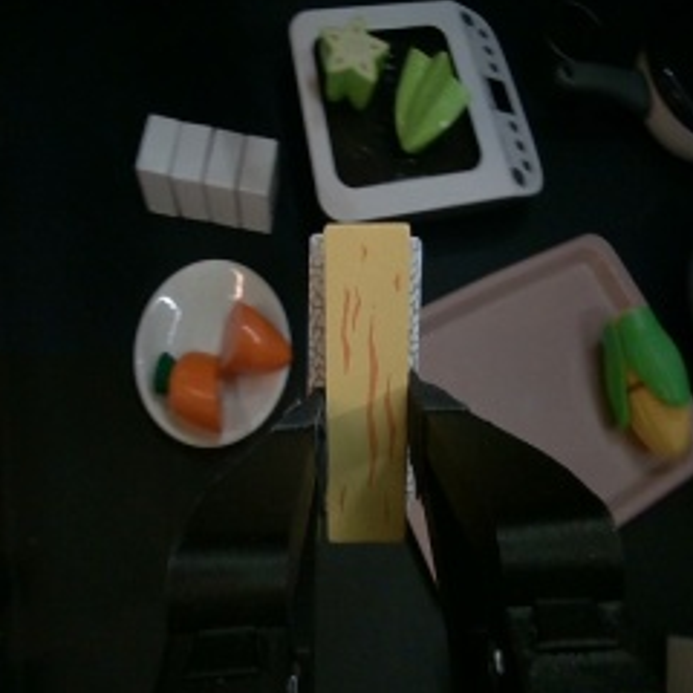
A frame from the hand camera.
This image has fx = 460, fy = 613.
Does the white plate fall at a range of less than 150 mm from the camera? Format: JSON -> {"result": false}
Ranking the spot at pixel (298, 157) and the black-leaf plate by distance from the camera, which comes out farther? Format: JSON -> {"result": null}
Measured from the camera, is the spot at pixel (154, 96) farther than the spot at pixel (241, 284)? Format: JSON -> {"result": true}
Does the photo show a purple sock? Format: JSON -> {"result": false}
